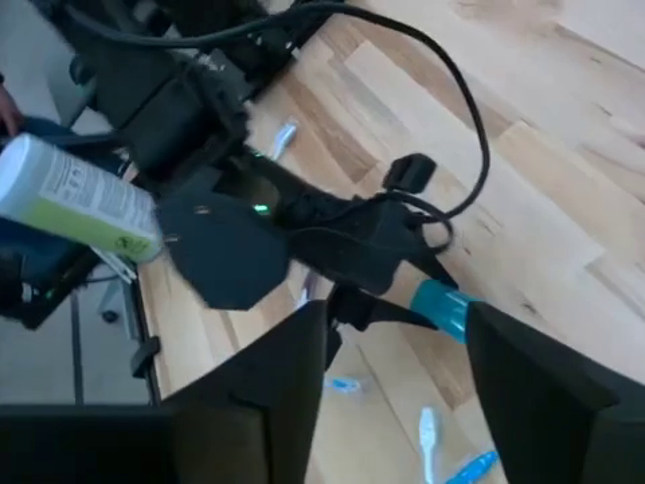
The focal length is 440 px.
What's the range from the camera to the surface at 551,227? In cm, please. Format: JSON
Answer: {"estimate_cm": 35.2}
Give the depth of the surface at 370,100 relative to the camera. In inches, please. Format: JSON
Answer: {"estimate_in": 21.2}
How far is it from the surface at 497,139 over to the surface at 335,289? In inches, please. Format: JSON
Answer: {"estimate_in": 8.8}
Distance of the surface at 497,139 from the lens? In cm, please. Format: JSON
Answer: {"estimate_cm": 41.2}
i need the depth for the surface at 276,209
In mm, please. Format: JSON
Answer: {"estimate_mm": 273}
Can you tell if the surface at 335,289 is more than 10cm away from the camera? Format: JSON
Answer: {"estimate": true}
